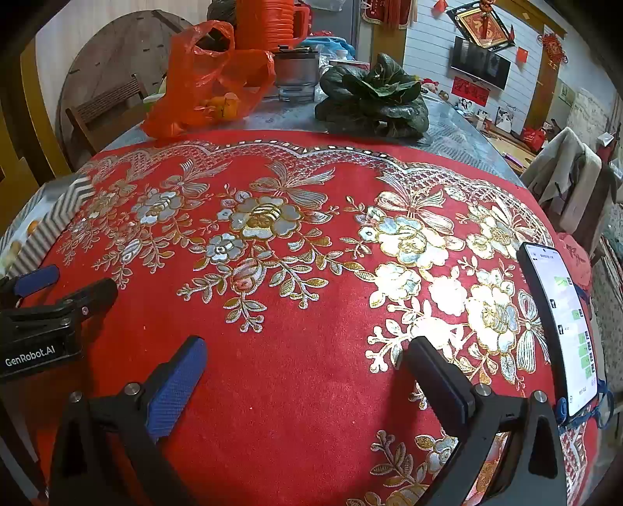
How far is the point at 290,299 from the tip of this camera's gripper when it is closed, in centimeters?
2.2

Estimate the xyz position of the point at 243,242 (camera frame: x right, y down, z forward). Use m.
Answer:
(-0.043, -0.017, 0.156)

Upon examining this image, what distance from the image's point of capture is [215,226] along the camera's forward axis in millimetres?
166

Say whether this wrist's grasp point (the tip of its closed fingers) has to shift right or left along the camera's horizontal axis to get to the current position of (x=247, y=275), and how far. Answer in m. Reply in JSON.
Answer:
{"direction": "left", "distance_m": 0.037}

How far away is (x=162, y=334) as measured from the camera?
0.381 feet

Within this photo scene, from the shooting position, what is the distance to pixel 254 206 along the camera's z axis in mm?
179

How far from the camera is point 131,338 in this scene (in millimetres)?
112

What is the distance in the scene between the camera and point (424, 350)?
89 millimetres

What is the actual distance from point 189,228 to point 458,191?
0.25 meters

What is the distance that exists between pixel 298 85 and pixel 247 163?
0.885ft

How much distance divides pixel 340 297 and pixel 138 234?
17.1 centimetres

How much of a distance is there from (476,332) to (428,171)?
181 millimetres

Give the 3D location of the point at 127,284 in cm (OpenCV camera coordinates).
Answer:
(-12.9, 1.2, 13.5)

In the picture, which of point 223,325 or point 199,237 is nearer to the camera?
point 223,325

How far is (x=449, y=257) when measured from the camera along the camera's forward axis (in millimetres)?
149

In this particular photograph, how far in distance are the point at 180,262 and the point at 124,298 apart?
0.05 m

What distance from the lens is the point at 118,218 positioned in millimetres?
180

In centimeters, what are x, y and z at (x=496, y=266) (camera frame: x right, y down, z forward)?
(14.8, -0.1, 14.4)

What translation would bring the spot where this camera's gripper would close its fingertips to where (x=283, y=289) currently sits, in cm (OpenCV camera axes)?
(-1.5, -2.5, 0.6)

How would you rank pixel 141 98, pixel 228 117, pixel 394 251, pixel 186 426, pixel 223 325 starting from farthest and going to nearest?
1. pixel 141 98
2. pixel 228 117
3. pixel 394 251
4. pixel 223 325
5. pixel 186 426

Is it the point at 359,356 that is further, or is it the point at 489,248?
the point at 489,248

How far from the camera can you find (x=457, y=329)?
0.385ft

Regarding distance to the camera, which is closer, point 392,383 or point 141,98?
point 392,383

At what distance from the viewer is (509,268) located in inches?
5.64

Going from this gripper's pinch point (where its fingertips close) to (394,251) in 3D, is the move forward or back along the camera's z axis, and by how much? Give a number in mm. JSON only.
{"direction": "forward", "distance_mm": 23}

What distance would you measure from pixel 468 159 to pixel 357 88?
0.605ft

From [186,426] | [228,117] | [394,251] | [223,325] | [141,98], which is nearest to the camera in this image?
[186,426]
